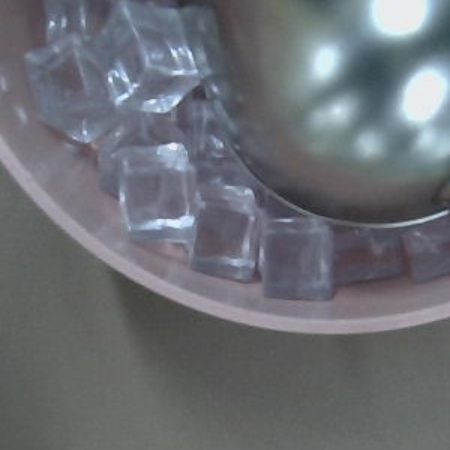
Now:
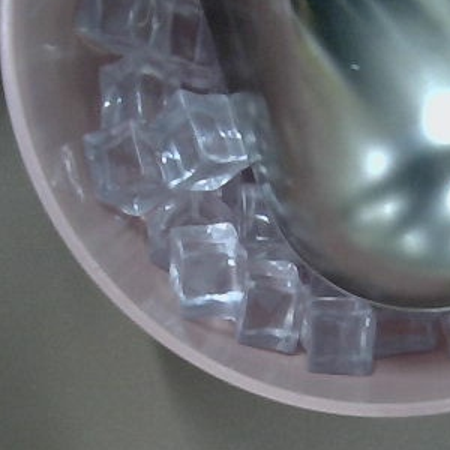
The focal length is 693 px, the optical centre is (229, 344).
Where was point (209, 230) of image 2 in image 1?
[158, 150]
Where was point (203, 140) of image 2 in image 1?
[151, 55]
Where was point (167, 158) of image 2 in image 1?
[113, 77]
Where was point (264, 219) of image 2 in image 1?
[219, 144]
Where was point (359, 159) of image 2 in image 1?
[309, 58]
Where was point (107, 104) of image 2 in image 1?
[52, 24]
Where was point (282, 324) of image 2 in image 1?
[239, 253]
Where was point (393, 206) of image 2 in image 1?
[345, 107]
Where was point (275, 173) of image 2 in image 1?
[226, 91]
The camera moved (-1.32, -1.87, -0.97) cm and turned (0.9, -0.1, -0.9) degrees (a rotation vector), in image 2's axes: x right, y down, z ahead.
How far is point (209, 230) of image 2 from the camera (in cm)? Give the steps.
Same point in image 1: (158, 150)
Lens distortion: small
Corrected for the turn = (158, 150) rotated by (-0.9, 0.1, 0.9) degrees = (162, 161)
Disparity in y = 161 − 230 = -69 px
Pixels from centre = 161 − 344 = -183 px
Depth = (focal length × move down − pixels from centre × move ahead) ÷ disparity = (693 × (-1.87) − (-183) × (-0.97)) ÷ (-69) = (-1295.91 − 177.51) ÷ (-69) = -1473.42 ÷ (-69) = 21.4 cm
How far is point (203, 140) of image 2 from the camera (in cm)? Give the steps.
Same point in image 1: (151, 55)
Lens distortion: small
Corrected for the turn = (151, 55) rotated by (-0.9, 0.1, 0.9) degrees = (157, 67)
Disparity in y = 67 − 140 = -73 px
Pixels from centre = 67 − 344 = -277 px
Depth = (focal length × move down − pixels from centre × move ahead) ÷ disparity = (693 × (-1.87) − (-277) × (-0.97)) ÷ (-73) = (-1295.91 − 268.69) ÷ (-73) = -1564.6 ÷ (-73) = 21.4 cm
